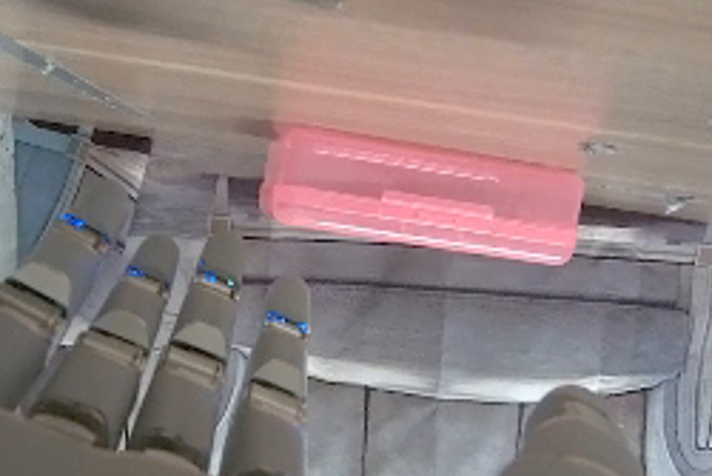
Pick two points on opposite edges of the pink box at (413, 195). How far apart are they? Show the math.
Real span ≈ 20.8 cm
Edges: (265, 171), (577, 222)
Apparent span = √((577 - 265)² + (222 - 171)²) = 316 px
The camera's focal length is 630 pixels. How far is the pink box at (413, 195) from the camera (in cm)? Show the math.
Distance from the camera = focal length · real span / apparent span = 630 · 20.8 / 316 = 41.5 cm
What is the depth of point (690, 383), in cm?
80.1
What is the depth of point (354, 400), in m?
0.828
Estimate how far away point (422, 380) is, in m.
0.798
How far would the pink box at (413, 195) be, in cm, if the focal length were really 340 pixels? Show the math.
Distance from the camera = focal length · real span / apparent span = 340 · 20.8 / 316 = 22.4 cm
